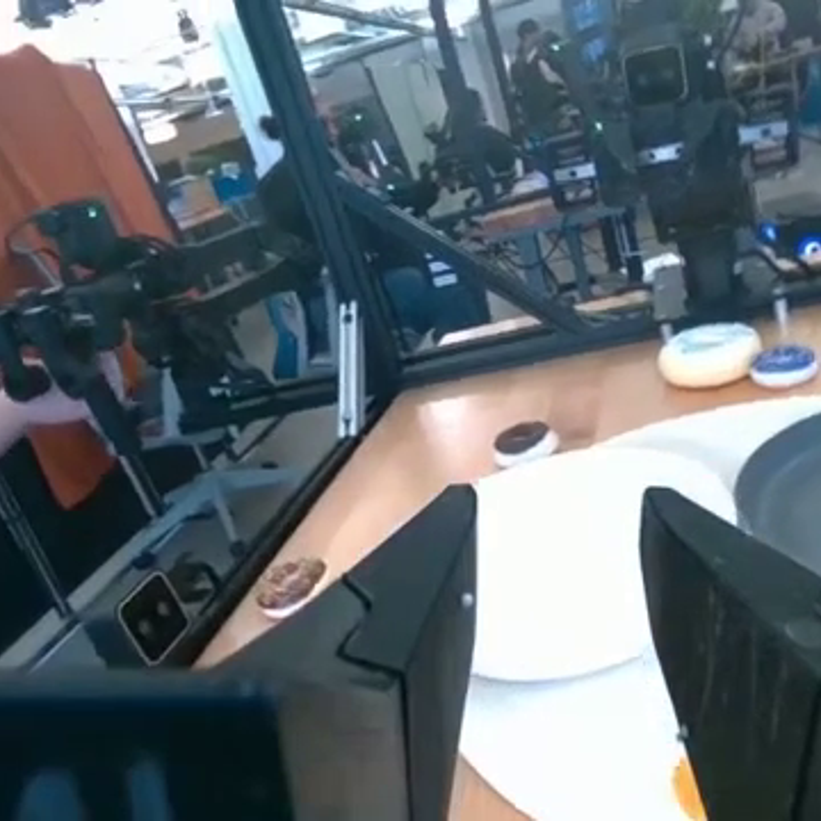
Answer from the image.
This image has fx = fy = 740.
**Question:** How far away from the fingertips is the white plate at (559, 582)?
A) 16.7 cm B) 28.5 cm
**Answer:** B

